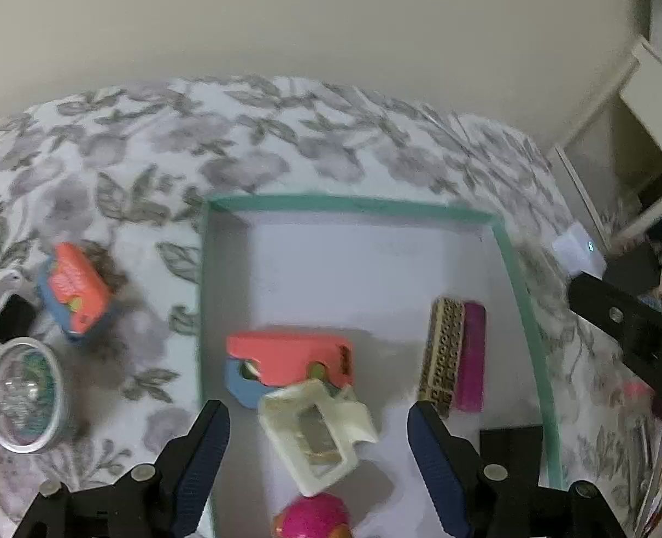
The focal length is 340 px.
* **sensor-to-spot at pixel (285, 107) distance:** 31.4 cm.
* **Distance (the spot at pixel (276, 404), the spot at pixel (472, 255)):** 20.5 cm.
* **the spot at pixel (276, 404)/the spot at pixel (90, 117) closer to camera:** The spot at pixel (276, 404).
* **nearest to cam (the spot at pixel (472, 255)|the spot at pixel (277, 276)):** The spot at pixel (277, 276).
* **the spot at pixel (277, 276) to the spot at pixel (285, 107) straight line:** 19.6 cm.
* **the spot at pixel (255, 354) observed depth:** 17.3 cm.
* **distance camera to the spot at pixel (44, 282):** 16.5 cm.
